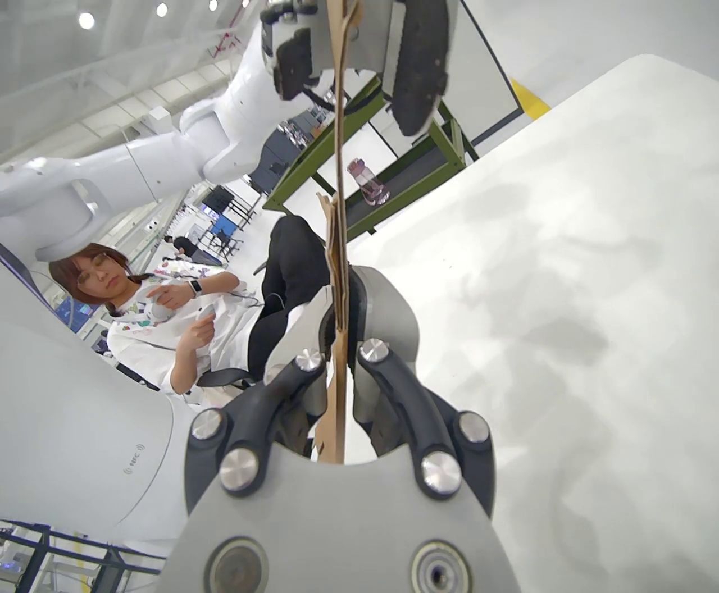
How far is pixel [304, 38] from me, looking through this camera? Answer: 13.7 cm
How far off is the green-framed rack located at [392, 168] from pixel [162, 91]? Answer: 591.1 cm
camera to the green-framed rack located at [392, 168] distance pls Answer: 108.3 cm
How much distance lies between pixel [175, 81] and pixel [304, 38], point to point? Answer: 677.9 cm
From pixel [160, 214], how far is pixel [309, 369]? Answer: 622.8 cm
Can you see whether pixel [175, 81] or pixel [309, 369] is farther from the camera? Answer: pixel [175, 81]
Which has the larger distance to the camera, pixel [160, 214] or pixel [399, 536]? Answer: pixel [160, 214]
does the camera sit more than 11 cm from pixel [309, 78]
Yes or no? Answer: yes
